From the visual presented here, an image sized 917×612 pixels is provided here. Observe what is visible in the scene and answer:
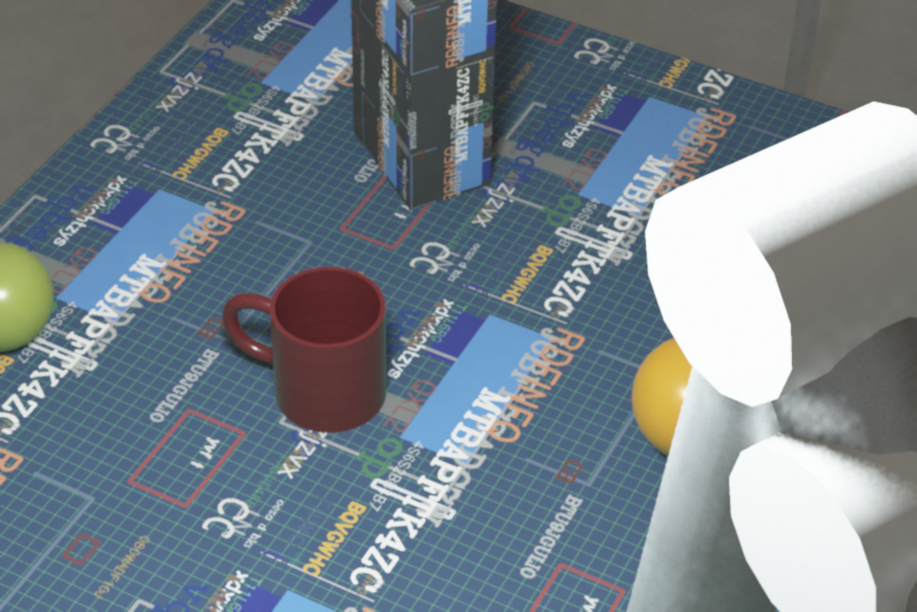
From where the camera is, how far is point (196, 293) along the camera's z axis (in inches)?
55.26

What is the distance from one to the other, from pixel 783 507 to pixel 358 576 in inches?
19.34

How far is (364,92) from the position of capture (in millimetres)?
1474

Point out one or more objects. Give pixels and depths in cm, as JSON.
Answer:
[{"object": "mug", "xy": [315, 370], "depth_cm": 127.9}]

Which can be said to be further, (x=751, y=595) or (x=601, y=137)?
(x=601, y=137)

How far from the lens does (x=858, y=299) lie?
0.743 meters

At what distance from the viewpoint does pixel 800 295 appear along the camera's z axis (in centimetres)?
73.0

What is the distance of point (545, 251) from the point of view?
1.438m

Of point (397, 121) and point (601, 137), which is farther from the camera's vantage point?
point (601, 137)

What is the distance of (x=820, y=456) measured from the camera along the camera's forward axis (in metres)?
0.768

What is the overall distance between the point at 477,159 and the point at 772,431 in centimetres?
67.2

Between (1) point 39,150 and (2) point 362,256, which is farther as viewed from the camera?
(1) point 39,150

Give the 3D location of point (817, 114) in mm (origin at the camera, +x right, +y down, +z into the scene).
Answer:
(260, -139, 1547)

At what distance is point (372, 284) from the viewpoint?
130.4 cm

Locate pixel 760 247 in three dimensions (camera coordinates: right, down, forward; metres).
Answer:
(0.103, -0.020, 0.728)

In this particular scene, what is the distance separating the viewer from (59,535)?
1256mm

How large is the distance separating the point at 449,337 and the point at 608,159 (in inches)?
8.30

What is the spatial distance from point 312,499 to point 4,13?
168.5 cm
